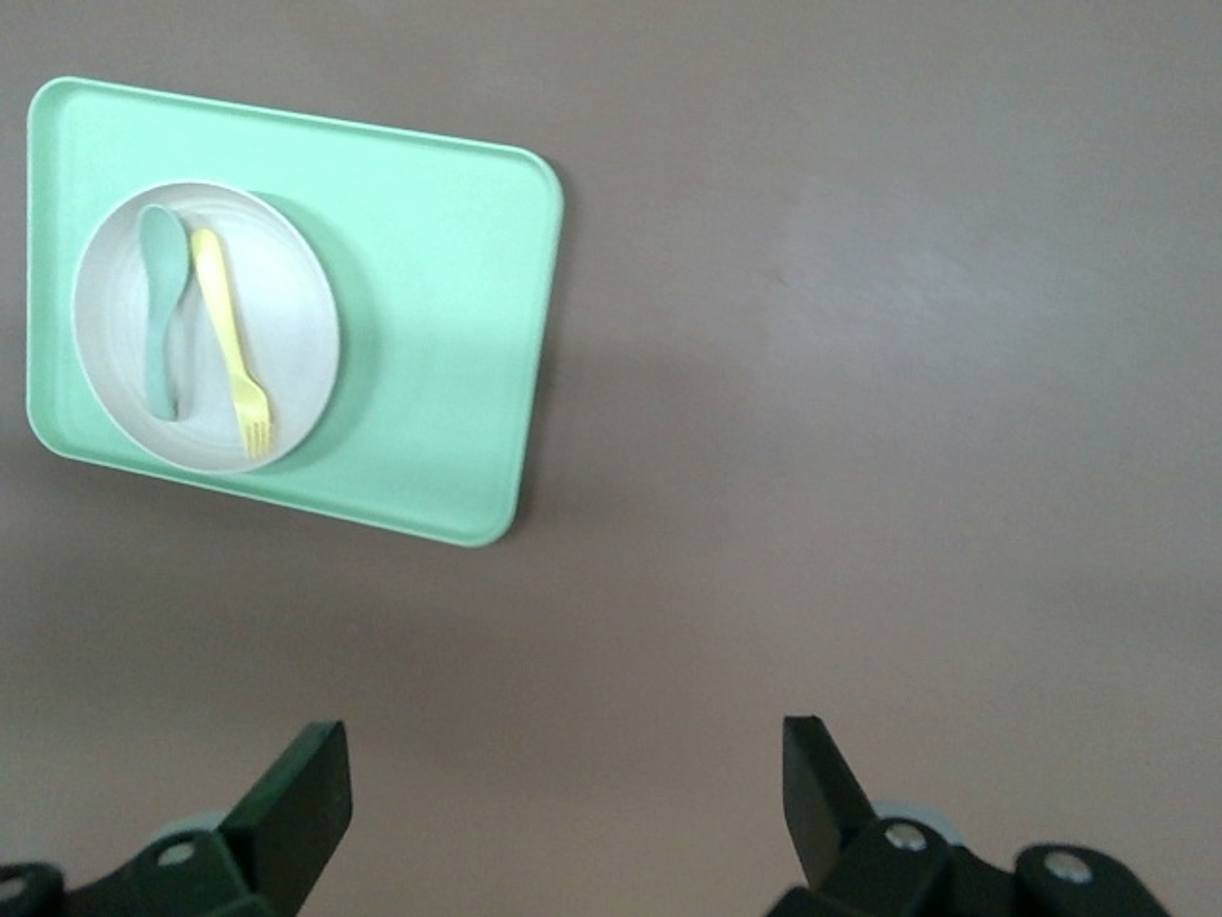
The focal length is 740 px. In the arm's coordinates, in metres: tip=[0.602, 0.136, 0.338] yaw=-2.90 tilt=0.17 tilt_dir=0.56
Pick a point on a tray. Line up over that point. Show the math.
Tray: at (430, 230)
Going straight down, the gripper lands at: (678, 465)
Offset right in the image ~ -0.164 m
Offset up in the image ~ 0.156 m
Image right, in the arm's axes = (cos(yaw), sin(yaw)) = (cos(-2.90), sin(-2.90)) = (-0.971, -0.239)
Image up, in the arm's axes = (-sin(yaw), cos(yaw)) = (0.239, -0.971)
Move = offset right * image right + offset up * image up = -0.164 * (-0.971, -0.239) + 0.156 * (0.239, -0.971) = (0.197, -0.112) m
Goal = tip + move = (0.602, 0.136) + (0.197, -0.112) = (0.799, 0.024) m
Distance to move = sqrt(0.197**2 + (-0.112)**2) = 0.227 m
Lined up already (within 0.02 m)? 0.227 >= 0.02, so no
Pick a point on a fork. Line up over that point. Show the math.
Fork: at (252, 405)
Going straight down, the gripper lands at: (678, 465)
Offset right in the image ~ -0.298 m
Offset up in the image ~ 0.039 m
Image right, in the arm's axes = (cos(yaw), sin(yaw)) = (cos(-2.90), sin(-2.90)) = (-0.971, -0.239)
Image up, in the arm's axes = (-sin(yaw), cos(yaw)) = (0.239, -0.971)
Move = offset right * image right + offset up * image up = -0.298 * (-0.971, -0.239) + 0.039 * (0.239, -0.971) = (0.299, 0.033) m
Goal = tip + move = (0.602, 0.136) + (0.299, 0.033) = (0.901, 0.169) m
Distance to move = sqrt(0.299**2 + 0.033**2) = 0.301 m
Lined up already (within 0.02 m)? 0.301 >= 0.02, so no
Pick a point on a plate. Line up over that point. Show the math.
Plate: at (281, 291)
Going straight down, the gripper lands at: (678, 465)
Offset right in the image ~ -0.273 m
Offset up in the image ~ 0.118 m
Image right, in the arm's axes = (cos(yaw), sin(yaw)) = (cos(-2.90), sin(-2.90)) = (-0.971, -0.239)
Image up, in the arm's axes = (-sin(yaw), cos(yaw)) = (0.239, -0.971)
Move = offset right * image right + offset up * image up = -0.273 * (-0.971, -0.239) + 0.118 * (0.239, -0.971) = (0.293, -0.049) m
Goal = tip + move = (0.602, 0.136) + (0.293, -0.049) = (0.895, 0.087) m
Distance to move = sqrt(0.293**2 + (-0.049)**2) = 0.297 m
Lined up already (within 0.02 m)? 0.297 >= 0.02, so no
